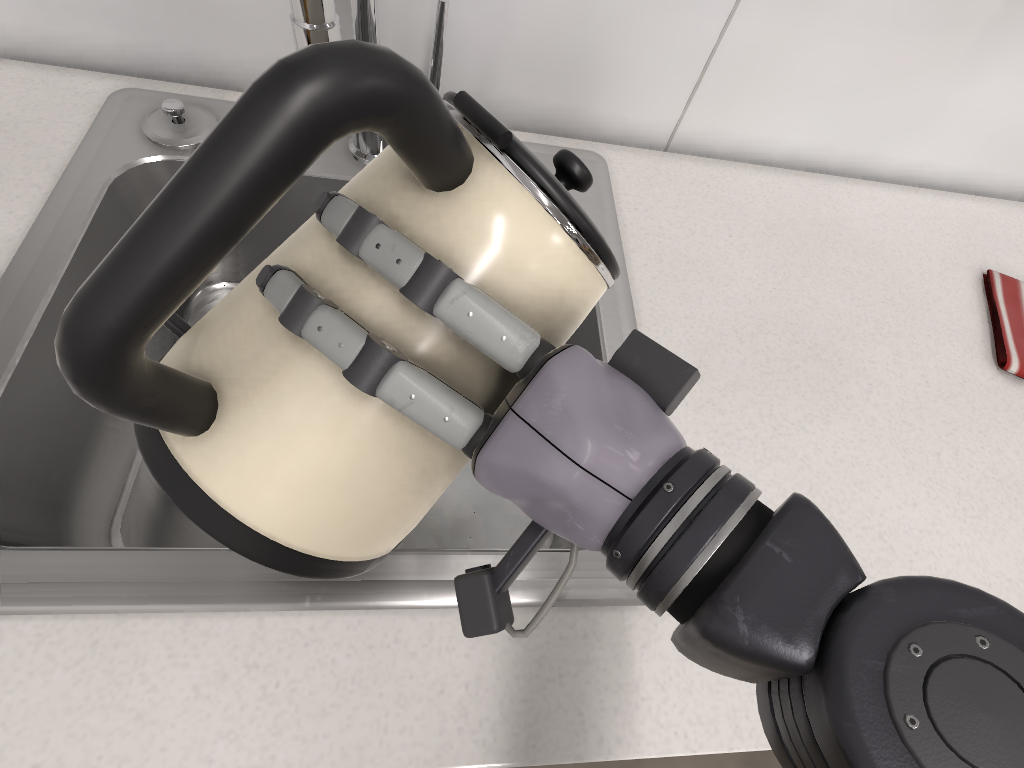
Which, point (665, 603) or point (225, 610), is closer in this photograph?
point (665, 603)

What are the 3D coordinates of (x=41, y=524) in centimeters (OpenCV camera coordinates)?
(-36.8, 11.0, 40.1)

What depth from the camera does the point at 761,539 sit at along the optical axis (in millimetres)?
161

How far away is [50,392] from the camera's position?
1.353 feet

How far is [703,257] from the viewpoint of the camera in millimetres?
566

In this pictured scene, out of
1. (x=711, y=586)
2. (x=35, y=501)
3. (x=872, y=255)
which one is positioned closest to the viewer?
(x=711, y=586)

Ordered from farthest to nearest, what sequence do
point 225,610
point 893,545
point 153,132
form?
point 153,132, point 893,545, point 225,610

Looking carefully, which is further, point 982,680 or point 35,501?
point 35,501

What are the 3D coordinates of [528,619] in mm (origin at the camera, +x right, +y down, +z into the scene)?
(11, 163, 355)

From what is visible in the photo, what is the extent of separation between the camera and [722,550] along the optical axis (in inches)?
6.47

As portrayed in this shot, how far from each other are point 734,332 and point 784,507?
1.280ft

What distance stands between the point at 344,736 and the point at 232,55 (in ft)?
2.07

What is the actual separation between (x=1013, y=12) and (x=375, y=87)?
0.73 m

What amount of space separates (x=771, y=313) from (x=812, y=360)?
0.06m

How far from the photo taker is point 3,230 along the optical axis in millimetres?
432

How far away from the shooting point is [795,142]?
2.122 feet

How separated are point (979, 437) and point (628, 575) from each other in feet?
1.74

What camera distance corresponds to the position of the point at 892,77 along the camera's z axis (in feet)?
1.90

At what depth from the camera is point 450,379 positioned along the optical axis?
0.21 m

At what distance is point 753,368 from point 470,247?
0.40m

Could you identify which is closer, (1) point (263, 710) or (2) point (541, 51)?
(1) point (263, 710)

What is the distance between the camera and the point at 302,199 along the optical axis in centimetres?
54.8

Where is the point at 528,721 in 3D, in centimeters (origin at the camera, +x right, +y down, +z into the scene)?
(1.0, 21.4, 32.6)
